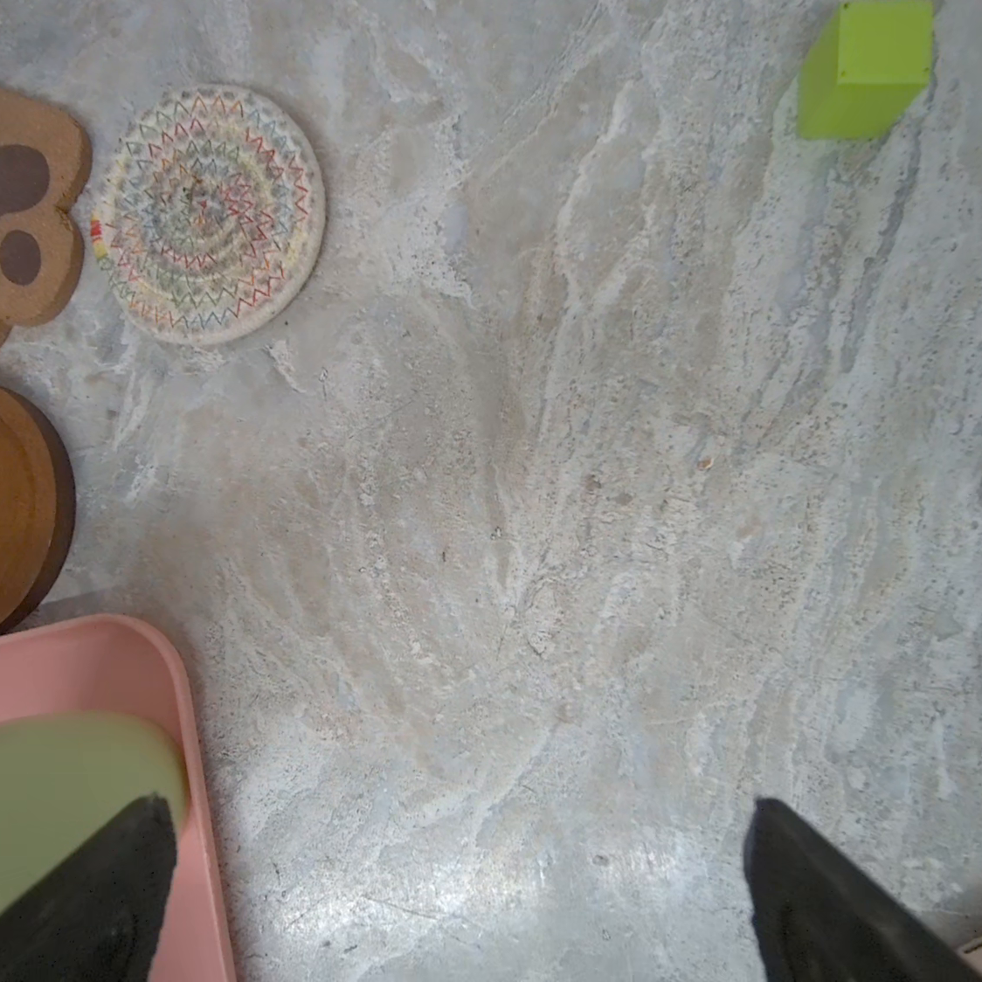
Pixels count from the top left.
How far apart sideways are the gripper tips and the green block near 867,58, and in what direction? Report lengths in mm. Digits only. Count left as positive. -146
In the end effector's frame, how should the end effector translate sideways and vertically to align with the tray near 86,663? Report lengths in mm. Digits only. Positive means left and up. [154, -85]
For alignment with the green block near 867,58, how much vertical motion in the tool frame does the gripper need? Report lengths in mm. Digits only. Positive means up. 122
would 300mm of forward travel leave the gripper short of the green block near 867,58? nope
